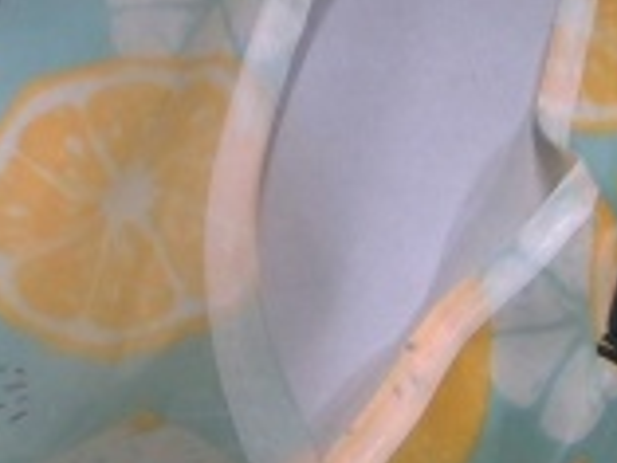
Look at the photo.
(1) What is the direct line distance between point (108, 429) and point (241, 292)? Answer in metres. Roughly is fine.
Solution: It comes to 0.03m.
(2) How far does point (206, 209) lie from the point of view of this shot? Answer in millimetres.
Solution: It's 132mm away.
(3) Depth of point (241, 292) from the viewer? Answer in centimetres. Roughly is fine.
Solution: Its depth is about 13cm.
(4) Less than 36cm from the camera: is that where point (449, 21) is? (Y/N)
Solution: Y.
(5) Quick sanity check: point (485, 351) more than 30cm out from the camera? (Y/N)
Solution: N.
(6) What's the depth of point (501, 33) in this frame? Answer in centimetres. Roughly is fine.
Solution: Around 17cm.
